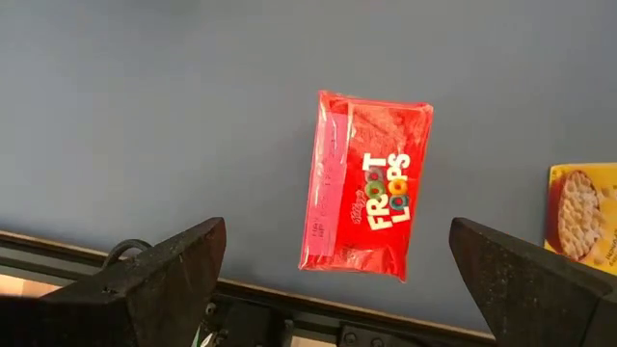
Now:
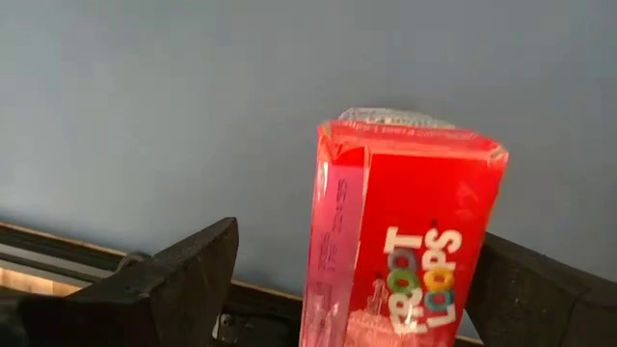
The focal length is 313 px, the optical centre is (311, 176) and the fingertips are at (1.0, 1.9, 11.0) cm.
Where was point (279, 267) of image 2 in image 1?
[260, 261]
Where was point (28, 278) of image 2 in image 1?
[6, 278]
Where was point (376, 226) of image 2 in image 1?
[357, 152]
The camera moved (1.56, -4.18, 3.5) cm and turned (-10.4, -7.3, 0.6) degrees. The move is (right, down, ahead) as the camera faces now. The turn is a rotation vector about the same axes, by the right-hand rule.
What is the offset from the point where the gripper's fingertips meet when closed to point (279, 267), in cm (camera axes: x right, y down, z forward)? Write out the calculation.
Match in image 1: (260, 261)
Lens distortion: small
Without the rotation = (260, 261) rotated by (10.4, 7.3, -0.6) degrees = (302, 202)
Parallax in y = 202 − 267 = -65 px
Pixels from centre = 202 − 176 = 26 px
Depth = (focal length × move down − pixels from centre × move ahead) / parallax = (313 × (-4.18) − 26 × 3.5) / (-65) = (-1308.34 − 91) / (-65) = -1399.34 / (-65) = 21.5 cm
Right of the camera = (x − centre x) × depth / focal length = (279 − 311) × 21.5 / 313 = -2.2 cm
Down from the camera = (y − centre y) × depth / focal length = (267 − 176) × 21.5 / 313 = 6.3 cm
Offset = (right, down, depth) − fingertips = (-2.2, 6.3, 21.5) − (1.0, 1.9, 11.0) = (-3.2, 4.4, 10.5) cm
Would the fingertips close on that exact spot? no
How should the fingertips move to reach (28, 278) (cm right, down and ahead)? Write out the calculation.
Match in image 1: (6, 278)
Lens distortion: small
Without the rotation = (6, 278) rotated by (10.4, 7.3, -0.6) degrees = (86, 213)
Parallax in y = 213 − 278 = -65 px
Pixels from centre = 213 − 176 = 37 px
Depth = (focal length × move down − pixels from centre × move ahead) / parallax = (313 × (-4.18) − 37 × 3.5) / (-65) = (-1308.34 − 129.5) / (-65) = -1437.84 / (-65) = 22.1 cm
Right of the camera ≈ -20.2 cm
Down from the camera ≈ 7.3 cm
Offset = (right, down, depth) − fingertips = (-20.2, 7.3, 22.1) − (1.0, 1.9, 11.0) = (-21.2, 5.4, 11.1) cm
Would the fingertips close on that exact spot? no
